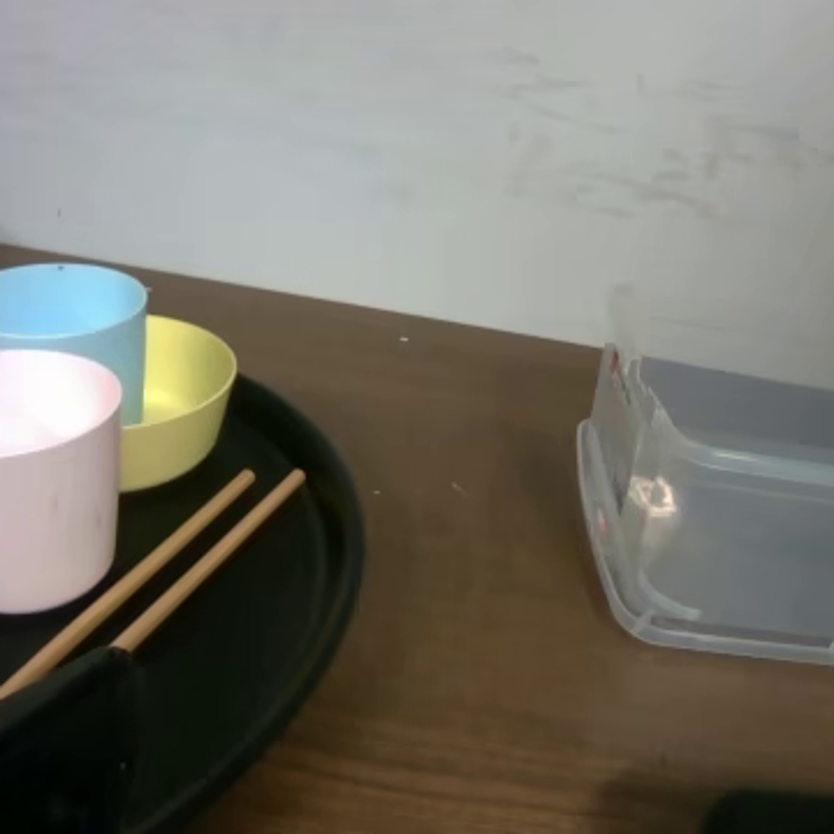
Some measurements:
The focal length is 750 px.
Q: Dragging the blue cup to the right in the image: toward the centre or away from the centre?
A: Toward the centre.
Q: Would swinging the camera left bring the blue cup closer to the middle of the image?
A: Yes.
